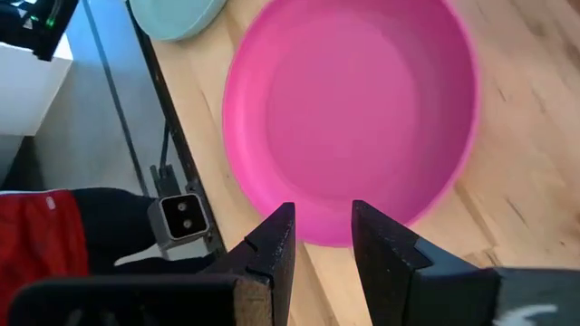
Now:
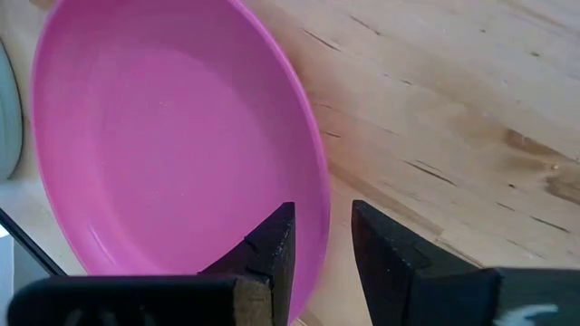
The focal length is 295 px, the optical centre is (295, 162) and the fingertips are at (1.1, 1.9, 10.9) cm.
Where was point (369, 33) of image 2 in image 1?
[536, 107]
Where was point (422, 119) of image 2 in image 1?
[533, 176]
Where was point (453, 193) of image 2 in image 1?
[519, 228]
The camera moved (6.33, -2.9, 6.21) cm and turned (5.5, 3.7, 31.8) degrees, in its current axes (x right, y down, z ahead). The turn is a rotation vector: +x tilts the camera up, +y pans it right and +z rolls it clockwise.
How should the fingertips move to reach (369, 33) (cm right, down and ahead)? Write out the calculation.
Match in image 1: (536, 107)
Lens distortion: small
Corrected for the turn = (536, 107) rotated by (-5.5, -3.7, -31.8) degrees = (448, 32)
Shift in x = 448 - 369 = 79 px
Pixels from centre = 448 - 295 = 153 px
Depth = (focal length · move right - pixels from centre · move ahead) / shift = (295 · 6.33 - 153 · 6.21) / 79 = (1867.35 - 950.13) / 79 = 917.22 / 79 = 11.6 cm
Right of the camera = (x - centre x) · depth / focal length = (369 - 295) · 11.6 / 295 = 2.9 cm
Down from the camera = (y - centre y) · depth / focal length = (33 - 162) · 11.6 / 295 = -5.1 cm
From the fingertips = (right, down, depth) - fingertips = (2.9, -5.1, 11.6) - (1.1, 1.9, 10.9) = (1.8, -7.0, 0.7) cm
Would closing now pinch that exact spot? no
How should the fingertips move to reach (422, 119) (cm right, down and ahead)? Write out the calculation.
Match in image 1: (533, 176)
Lens distortion: small
Corrected for the turn = (533, 176) rotated by (-5.5, -3.7, -31.8) degrees = (483, 86)
Shift in x = 483 - 422 = 61 px
Pixels from centre = 483 - 295 = 188 px
Depth = (focal length · move right - pixels from centre · move ahead) / shift = (295 · 6.33 - 188 · 6.21) / 61 = (1867.35 - 1167.48) / 61 = 699.87 / 61 = 11.5 cm
Right of the camera = (x - centre x) · depth / focal length = (422 - 295) · 11.5 / 295 = 5.0 cm
Down from the camera = (y - centre y) · depth / focal length = (119 - 162) · 11.5 / 295 = -1.7 cm
From the fingertips = (right, down, depth) - fingertips = (5.0, -1.7, 11.5) - (1.1, 1.9, 10.9) = (3.9, -3.6, 0.6) cm
Would closing now pinch that exact spot? no
